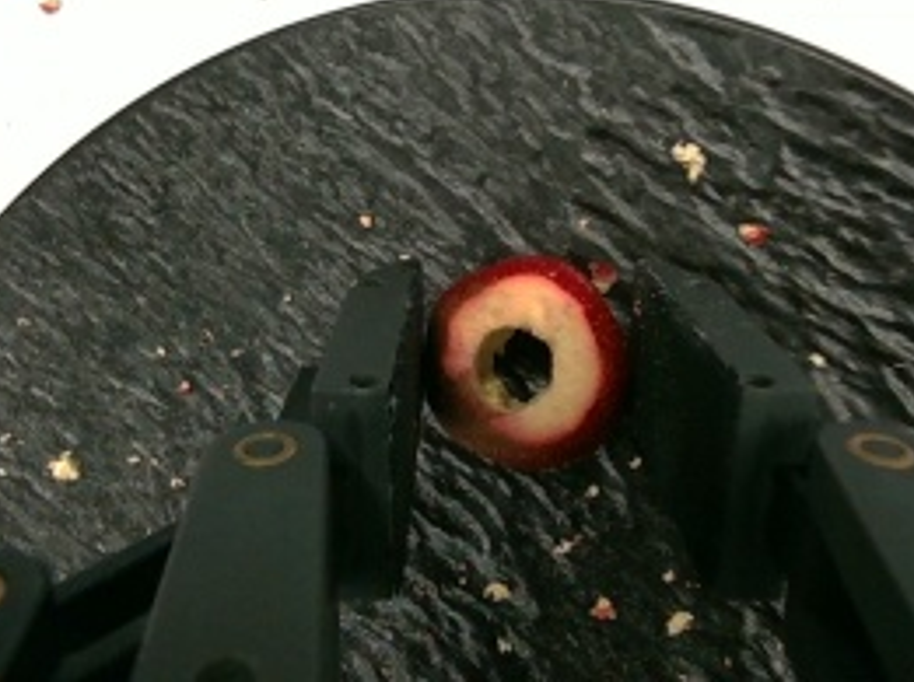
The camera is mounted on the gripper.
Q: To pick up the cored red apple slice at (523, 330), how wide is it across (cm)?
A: ~2 centimetres
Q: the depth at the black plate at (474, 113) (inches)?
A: ~5 inches
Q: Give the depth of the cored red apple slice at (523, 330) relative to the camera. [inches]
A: ~3 inches
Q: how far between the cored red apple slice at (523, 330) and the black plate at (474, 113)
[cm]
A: ~5 centimetres
